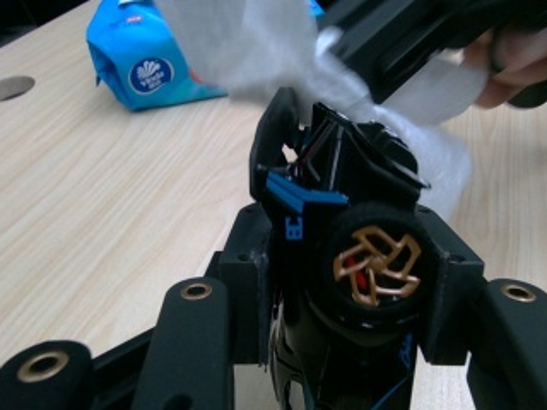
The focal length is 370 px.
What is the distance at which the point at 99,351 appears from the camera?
19.7cm

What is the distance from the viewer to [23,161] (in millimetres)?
307

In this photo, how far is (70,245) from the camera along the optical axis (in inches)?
9.67

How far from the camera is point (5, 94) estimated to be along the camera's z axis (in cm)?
38.0

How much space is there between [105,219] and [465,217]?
0.783 feet

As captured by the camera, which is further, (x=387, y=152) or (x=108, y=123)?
(x=108, y=123)

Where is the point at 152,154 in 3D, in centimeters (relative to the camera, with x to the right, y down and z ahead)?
(-9.4, -4.0, 30.0)

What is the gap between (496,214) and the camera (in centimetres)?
23.1

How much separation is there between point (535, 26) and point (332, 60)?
70 millimetres

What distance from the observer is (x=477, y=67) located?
13.0 centimetres

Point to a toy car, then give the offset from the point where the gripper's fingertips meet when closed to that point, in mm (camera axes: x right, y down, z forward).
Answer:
[349,212], offset (-2, -6, -36)

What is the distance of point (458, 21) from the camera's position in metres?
0.104

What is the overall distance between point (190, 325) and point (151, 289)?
16.9 centimetres

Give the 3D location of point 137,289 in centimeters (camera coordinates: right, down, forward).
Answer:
(-7.7, 4.9, 21.9)

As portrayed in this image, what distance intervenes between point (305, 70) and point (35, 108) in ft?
1.179

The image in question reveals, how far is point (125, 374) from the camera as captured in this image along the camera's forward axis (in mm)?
67

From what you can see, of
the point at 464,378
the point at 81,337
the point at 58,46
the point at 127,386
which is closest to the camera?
the point at 127,386

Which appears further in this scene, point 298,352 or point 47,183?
point 47,183
